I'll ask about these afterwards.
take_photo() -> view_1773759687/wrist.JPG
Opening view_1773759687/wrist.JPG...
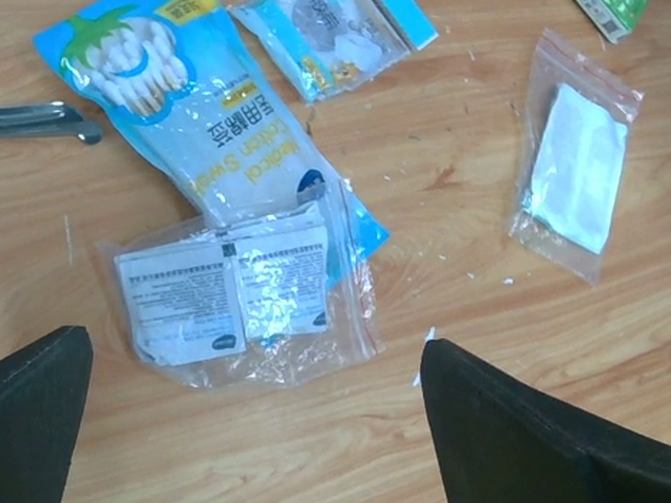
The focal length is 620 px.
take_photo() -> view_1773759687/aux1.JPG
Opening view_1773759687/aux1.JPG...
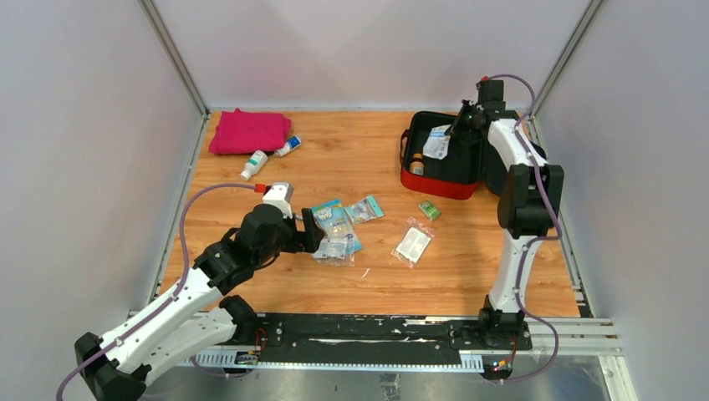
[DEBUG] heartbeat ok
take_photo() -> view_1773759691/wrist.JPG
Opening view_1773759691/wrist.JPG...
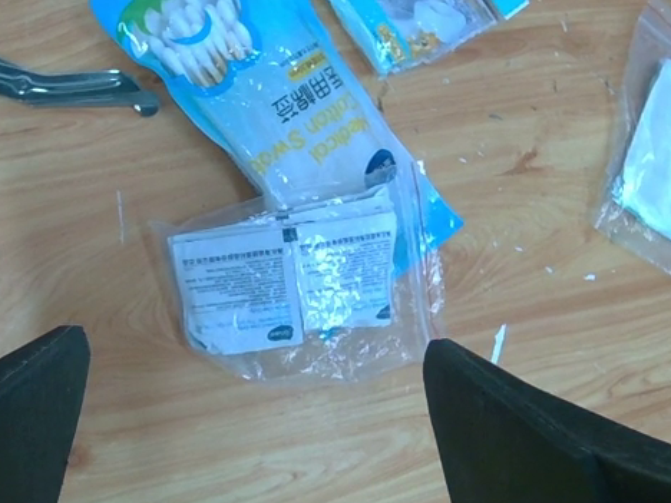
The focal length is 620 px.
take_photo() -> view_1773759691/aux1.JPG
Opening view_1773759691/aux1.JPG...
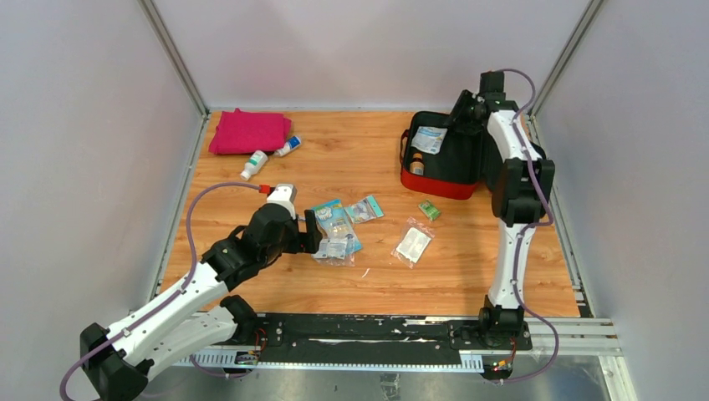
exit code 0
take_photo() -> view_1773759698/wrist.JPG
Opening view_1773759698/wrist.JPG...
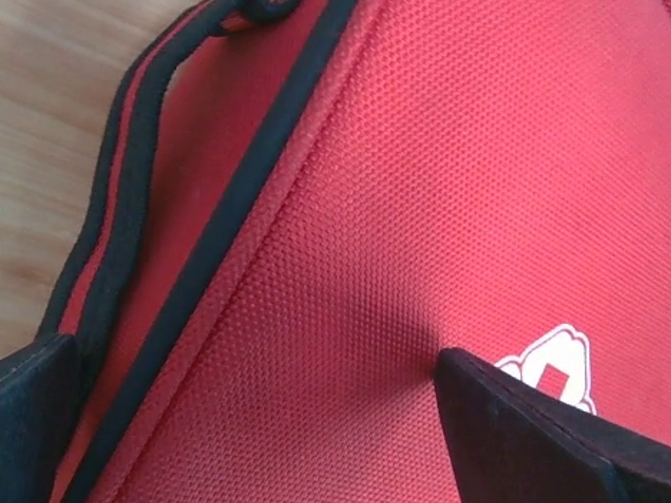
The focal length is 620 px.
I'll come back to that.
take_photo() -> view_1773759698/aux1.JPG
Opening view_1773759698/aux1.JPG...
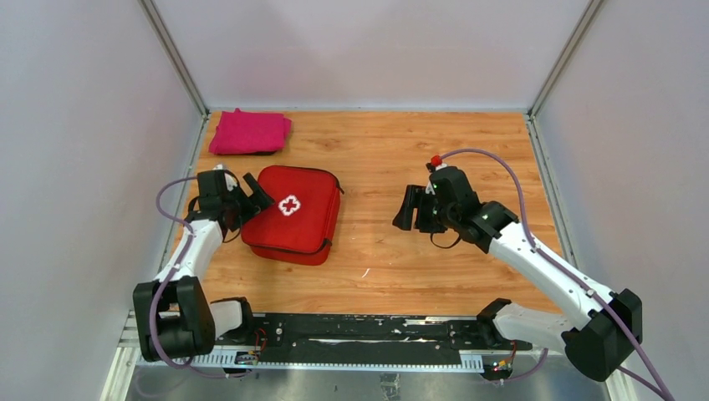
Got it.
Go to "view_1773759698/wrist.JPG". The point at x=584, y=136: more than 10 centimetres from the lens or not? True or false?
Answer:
true
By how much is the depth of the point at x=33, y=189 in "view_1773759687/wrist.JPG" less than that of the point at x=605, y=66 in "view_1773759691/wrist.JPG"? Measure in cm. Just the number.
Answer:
9.4
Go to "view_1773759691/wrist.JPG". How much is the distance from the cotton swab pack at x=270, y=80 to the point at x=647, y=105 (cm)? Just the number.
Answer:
21.3
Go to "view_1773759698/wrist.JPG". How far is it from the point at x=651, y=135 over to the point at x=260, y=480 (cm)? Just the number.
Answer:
14.1
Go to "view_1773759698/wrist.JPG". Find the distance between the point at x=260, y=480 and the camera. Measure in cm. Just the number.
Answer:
13.1
